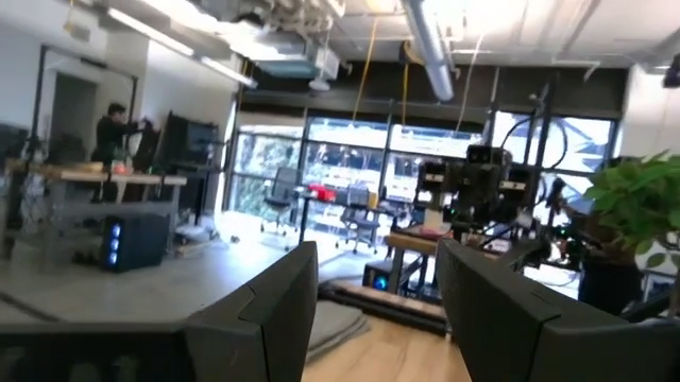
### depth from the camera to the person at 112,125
I'd say 365.2 cm.

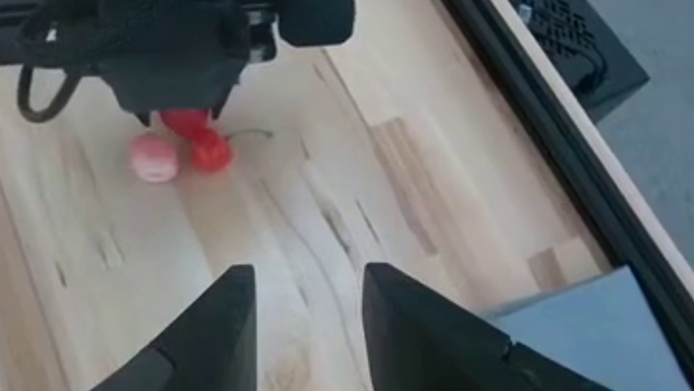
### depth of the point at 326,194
I'd say 39.3 cm.

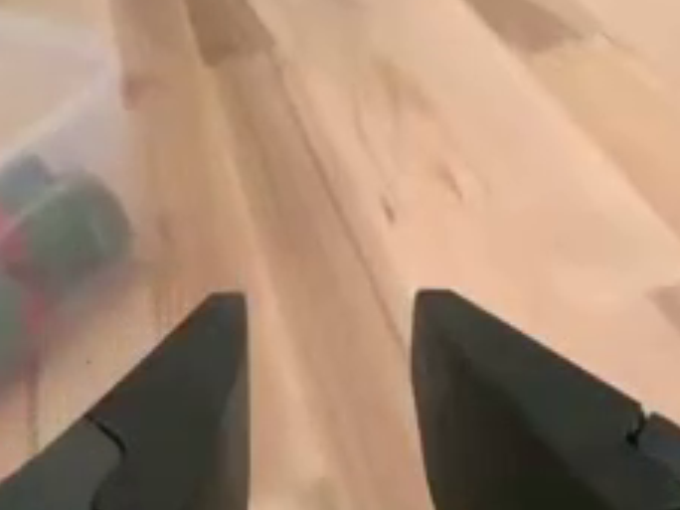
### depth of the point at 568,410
I'd say 7.9 cm.

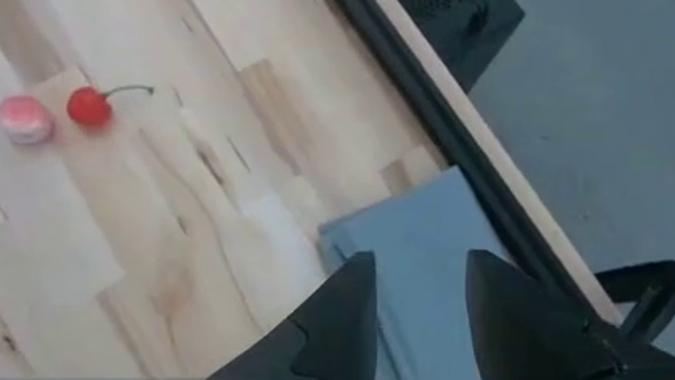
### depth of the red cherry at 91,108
I'd say 35.8 cm.

